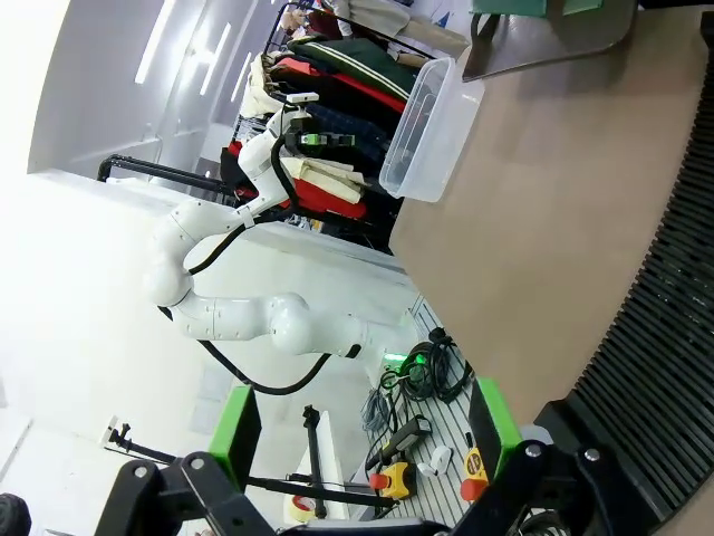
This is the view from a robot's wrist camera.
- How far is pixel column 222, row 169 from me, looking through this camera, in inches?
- 81.5 inches
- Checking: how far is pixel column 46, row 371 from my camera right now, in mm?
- 2074 millimeters
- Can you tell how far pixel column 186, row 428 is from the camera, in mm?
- 2345 millimeters
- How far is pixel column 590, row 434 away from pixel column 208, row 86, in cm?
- 610.4 centimeters
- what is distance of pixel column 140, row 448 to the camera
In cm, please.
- 64.4 centimeters
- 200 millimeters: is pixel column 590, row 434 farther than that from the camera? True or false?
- True
